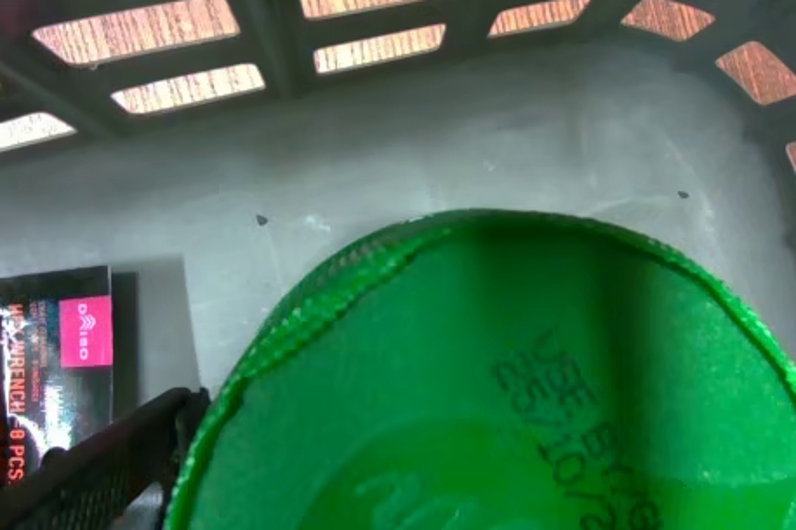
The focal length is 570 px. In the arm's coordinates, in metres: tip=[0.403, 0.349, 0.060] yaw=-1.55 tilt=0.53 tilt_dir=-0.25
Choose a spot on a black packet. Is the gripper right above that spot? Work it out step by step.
Black packet: at (26, 358)
Where the gripper would land: (436, 417)
Offset right in the picture ≈ -0.081 m
Offset up in the picture ≈ 0.005 m
Picture right, in the arm's axes = (cos(yaw), sin(yaw)) = (cos(-1.55), sin(-1.55)) = (0.021, -1.000)
Picture up, in the arm's axes = (-sin(yaw), cos(yaw)) = (1.000, 0.021)
Move = offset right × picture right + offset up × picture up = -0.081 × (0.021, -1.000) + 0.005 × (1.000, 0.021) = (0.003, 0.081) m
Target = tip + move = (0.403, 0.349) + (0.003, 0.081) = (0.406, 0.430) m
Length of the move = √(0.003² + 0.081²) = 0.081 m
Lined up (within 0.02 m)? 0.081 ≥ 0.02, so no
